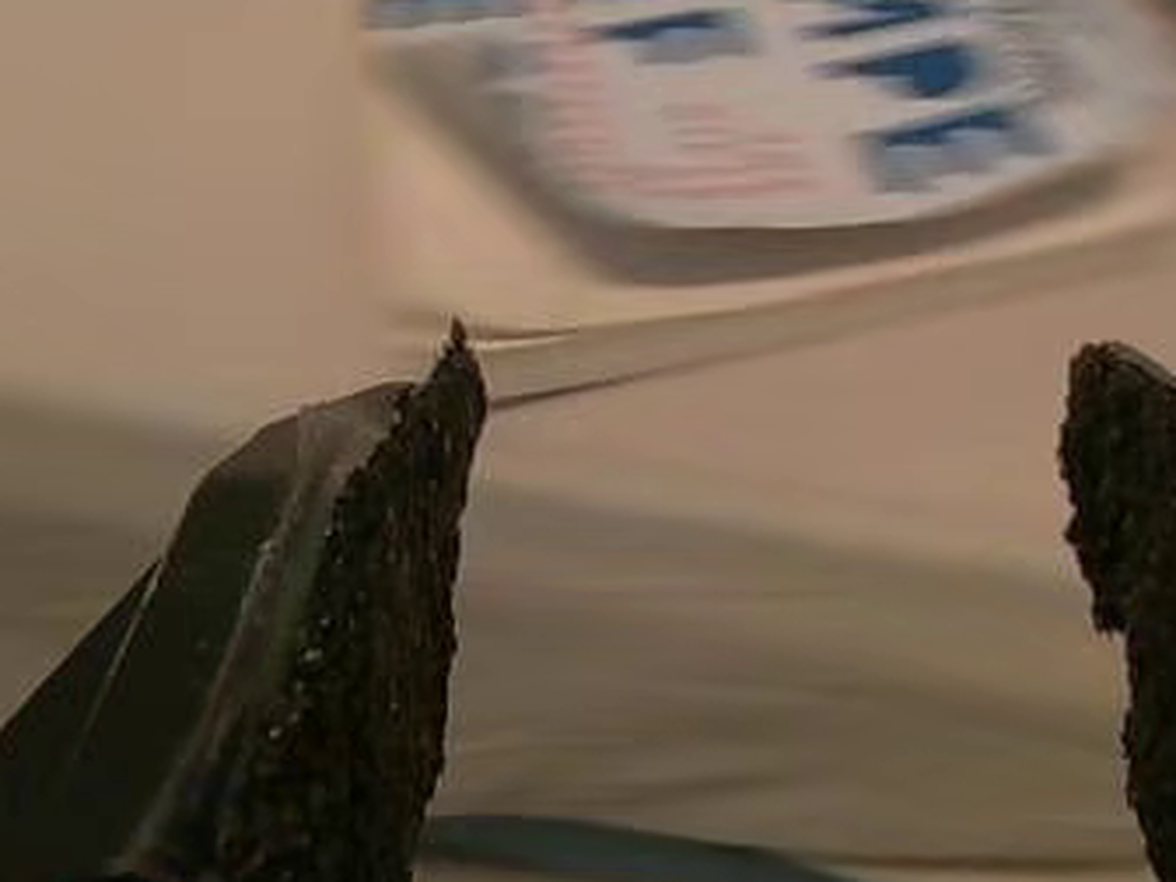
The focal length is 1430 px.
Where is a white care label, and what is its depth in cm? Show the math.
Position in the image: (869, 64)
Edges: (472, 132), (1121, 22)
Size in pixels = √((1121 - 472)² + (132 - 22)²) = 658 px
Actual size ≈ 19.1 cm
Distance from the camera = focal length × actual size / size in pixels = 1430 × 19.1 / 658 = 41.5 cm
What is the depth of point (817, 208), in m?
0.383
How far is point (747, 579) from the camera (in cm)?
35.7
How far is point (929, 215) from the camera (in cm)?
38.0
